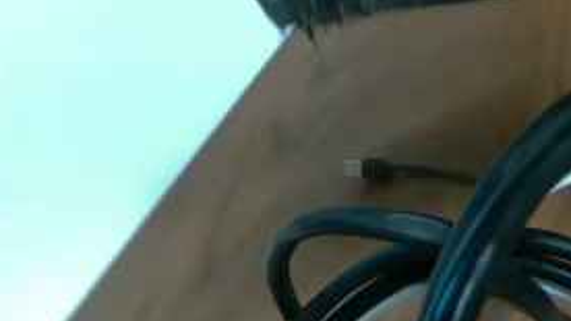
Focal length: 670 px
- Distance of the spot at pixel (166, 152) from the lens, in millimeters? Roughly is fine.
- 628mm, roughly.
- How far is it from the spot at pixel (61, 40) over to the spot at pixel (226, 7), in millimeters? Roughly is fine.
- About 170mm, straight-line.
- How far from the spot at pixel (170, 164) is the spot at pixel (141, 241), in millimeters? Roughly is fine.
- My estimate is 75mm.
- Judging by depth only, is the spot at pixel (226, 7) nearer to the viewer than the spot at pixel (247, 222)? (Y/N)
- N
- Estimate depth: the spot at pixel (61, 40). (Unit: millimeters) Roughly is fine.
- That's 545mm.
